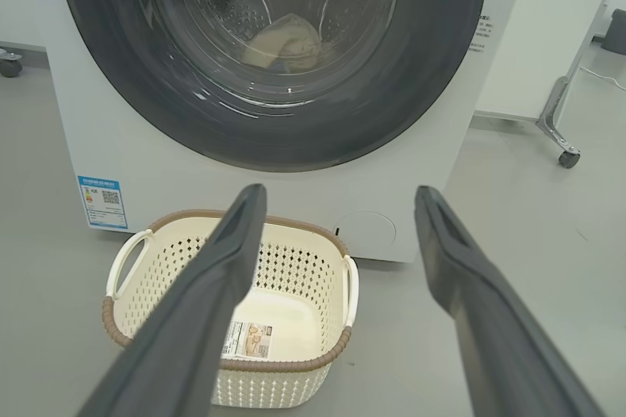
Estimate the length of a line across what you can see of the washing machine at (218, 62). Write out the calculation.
Physical size ≈ 60.5 cm
Edge pixels: (49, 62), (490, 62)
Size in pixels = 490 - 49 = 441 px
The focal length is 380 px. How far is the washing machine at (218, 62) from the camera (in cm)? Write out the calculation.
Depth = focal length · physical size / size in pixels = 380 · 60.5 / 441 = 52.1 cm
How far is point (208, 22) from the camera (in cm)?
56.5
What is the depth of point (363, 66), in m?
0.530
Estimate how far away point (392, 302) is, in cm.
70.0
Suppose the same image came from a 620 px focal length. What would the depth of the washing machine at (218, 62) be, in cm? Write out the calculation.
Depth = focal length · physical size / size in pixels = 620 · 60.5 / 441 = 85.1 cm
